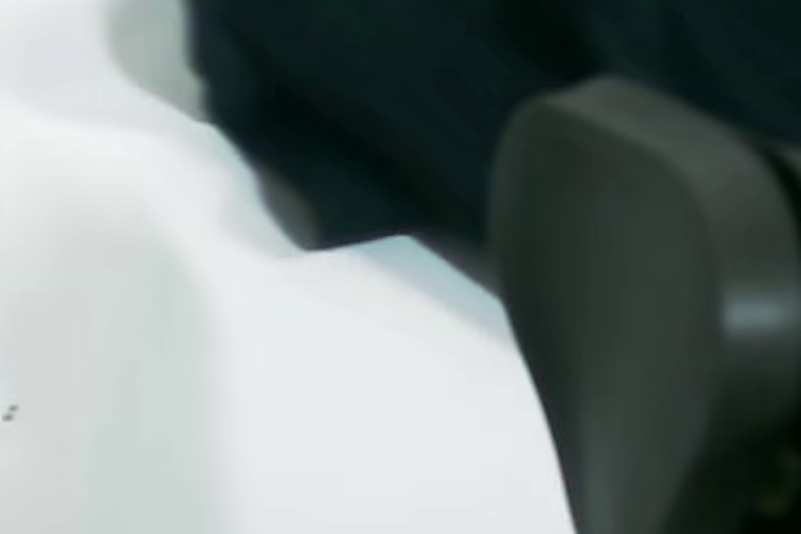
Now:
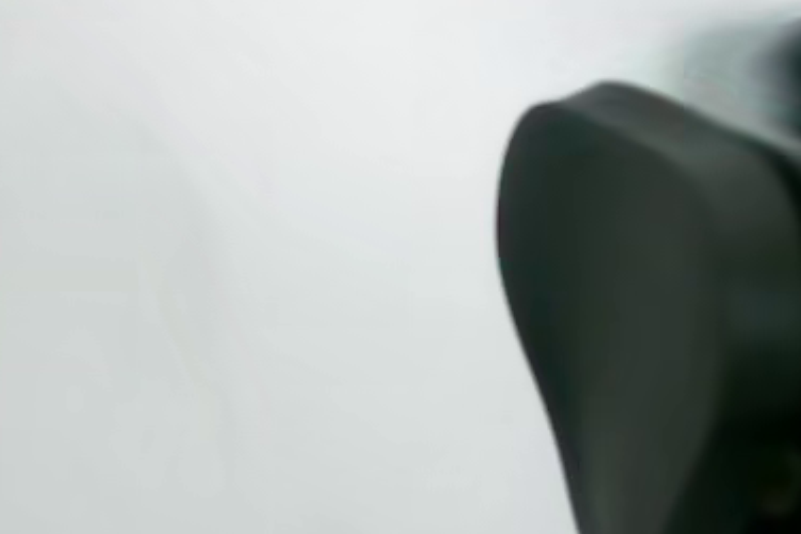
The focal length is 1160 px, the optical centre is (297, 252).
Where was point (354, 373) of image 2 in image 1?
out of view
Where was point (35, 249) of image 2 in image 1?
out of view
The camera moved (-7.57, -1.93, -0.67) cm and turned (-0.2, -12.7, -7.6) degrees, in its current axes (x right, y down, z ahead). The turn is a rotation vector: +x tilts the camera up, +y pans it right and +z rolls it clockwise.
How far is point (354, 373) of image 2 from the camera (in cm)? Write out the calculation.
In image 1: out of view, so can't triangulate
Depth by eye ≈ 20.7 cm
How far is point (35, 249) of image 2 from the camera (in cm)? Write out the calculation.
In image 1: out of view, so can't triangulate
Depth by eye ≈ 21.8 cm
